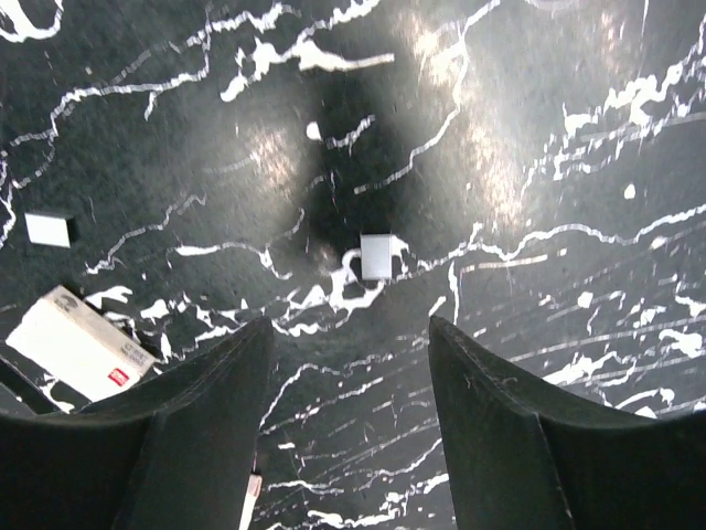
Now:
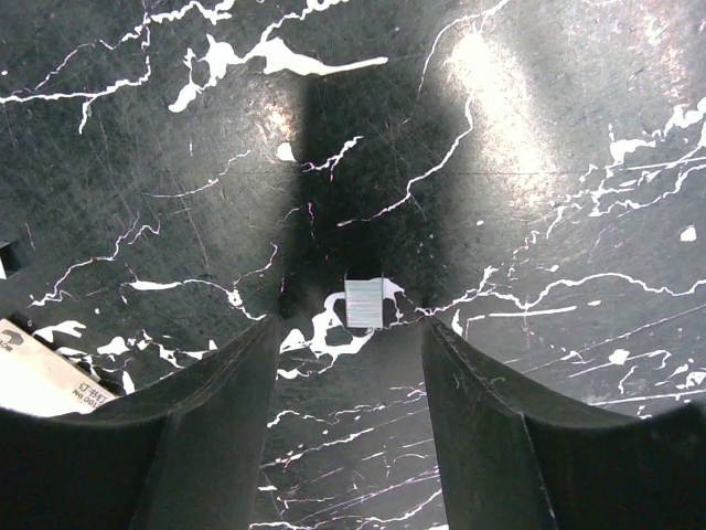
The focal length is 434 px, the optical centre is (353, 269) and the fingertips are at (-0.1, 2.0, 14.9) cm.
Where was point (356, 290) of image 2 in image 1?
[369, 248]
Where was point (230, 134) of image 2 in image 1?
[269, 118]
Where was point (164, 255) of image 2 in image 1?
[208, 222]
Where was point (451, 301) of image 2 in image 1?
[447, 254]
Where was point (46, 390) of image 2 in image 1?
[96, 351]
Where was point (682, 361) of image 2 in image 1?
[635, 301]
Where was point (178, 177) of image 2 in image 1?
[224, 154]
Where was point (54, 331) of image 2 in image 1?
[103, 297]
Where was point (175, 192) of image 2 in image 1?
[221, 167]
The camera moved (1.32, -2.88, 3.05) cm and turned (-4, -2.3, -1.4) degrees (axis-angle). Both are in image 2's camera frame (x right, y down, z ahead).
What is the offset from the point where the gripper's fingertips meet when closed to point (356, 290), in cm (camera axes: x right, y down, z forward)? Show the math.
Match in image 1: (369, 248)
Lens distortion: small
Corrected for the turn = (369, 248) rotated by (4, 2.3, 1.4) degrees = (388, 218)
Disparity in y = 218 − 290 = -72 px
Pixels from centre = 218 − 269 = -51 px
Depth = (focal length × move down − pixels from centre × move ahead) ÷ disparity = (434 × (-2.88) − (-51) × 3.05) ÷ (-72) = (-1249.92 − (-155.55)) ÷ (-72) = -1094.37 ÷ (-72) = 15.2 cm
Right of the camera = (x − centre x) × depth ÷ focal length = (356 − 353) × 15.2 ÷ 434 = 0.1 cm
Down from the camera = (y − centre y) × depth ÷ focal length = (290 − 269) × 15.2 ÷ 434 = 0.7 cm
Offset = (right, down, depth) − fingertips = (0.1, 0.7, 15.2) − (-0.1, 2.0, 14.9) = (0.2, -1.3, 0.3) cm
Between the fingers? maybe
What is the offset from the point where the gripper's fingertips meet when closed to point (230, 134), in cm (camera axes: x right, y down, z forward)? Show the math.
Match in image 1: (269, 118)
Lens distortion: small
Corrected for the turn = (269, 118) rotated by (4, 2.3, 1.4) degrees = (289, 82)
Disparity in x = 289 − 230 = 59 px
Pixels from centre = 289 − 353 = -64 px
Depth = (focal length × move right − pixels from centre × move ahead) ÷ disparity = (434 × 1.32 − (-64) × 3.05) ÷ 59 = (572.88 − (-195.2)) ÷ 59 = 768.08 ÷ 59 = 13.0 cm
Right of the camera = (x − centre x) × depth ÷ focal length = (230 − 353) × 13.0 ÷ 434 = -3.7 cm
Down from the camera = (y − centre y) × depth ÷ focal length = (134 − 269) × 13.0 ÷ 434 = -4.0 cm
Offset = (right, down, depth) − fingertips = (-3.7, -4.0, 13.0) − (-0.1, 2.0, 14.9) = (-3.6, -6.0, -1.9) cm
Between the fingers? no
